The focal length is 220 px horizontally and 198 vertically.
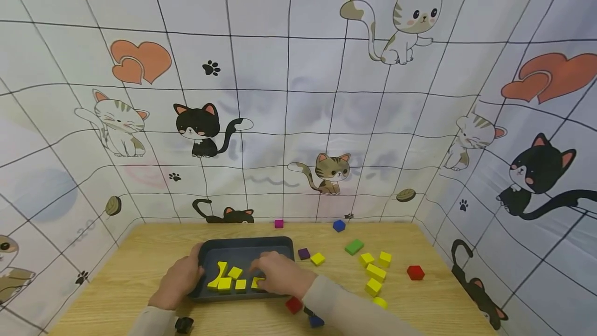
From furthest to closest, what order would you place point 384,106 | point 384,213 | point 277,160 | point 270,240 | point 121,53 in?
point 384,213 → point 270,240 → point 277,160 → point 384,106 → point 121,53

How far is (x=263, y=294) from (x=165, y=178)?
44.8 centimetres

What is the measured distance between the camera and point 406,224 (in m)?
0.80

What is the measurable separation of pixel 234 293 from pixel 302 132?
0.48 metres

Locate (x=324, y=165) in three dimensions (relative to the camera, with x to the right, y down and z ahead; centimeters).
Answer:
(8.8, -1.0, 65.0)

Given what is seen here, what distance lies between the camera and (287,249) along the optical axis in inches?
26.69

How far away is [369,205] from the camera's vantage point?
0.76m

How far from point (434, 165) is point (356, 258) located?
15.22 inches

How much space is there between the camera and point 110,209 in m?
0.63

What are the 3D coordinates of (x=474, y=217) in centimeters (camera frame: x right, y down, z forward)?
(43.7, 13.0, 54.0)

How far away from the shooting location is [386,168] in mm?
675

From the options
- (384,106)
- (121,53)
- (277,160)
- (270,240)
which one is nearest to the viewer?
(121,53)

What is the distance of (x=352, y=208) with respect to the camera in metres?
0.76

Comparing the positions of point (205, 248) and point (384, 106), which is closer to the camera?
point (384, 106)

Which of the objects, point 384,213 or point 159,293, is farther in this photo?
point 384,213

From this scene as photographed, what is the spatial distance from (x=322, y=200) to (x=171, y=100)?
0.53 m

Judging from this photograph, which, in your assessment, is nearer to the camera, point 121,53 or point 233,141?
point 121,53

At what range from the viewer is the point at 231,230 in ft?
2.48

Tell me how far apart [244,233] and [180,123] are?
0.43 metres

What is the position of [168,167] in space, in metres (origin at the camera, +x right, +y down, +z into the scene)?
(-0.359, -0.006, 0.629)

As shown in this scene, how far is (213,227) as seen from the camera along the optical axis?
2.512 feet

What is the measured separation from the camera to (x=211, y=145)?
1.957 feet

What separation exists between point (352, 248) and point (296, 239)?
17.7 cm
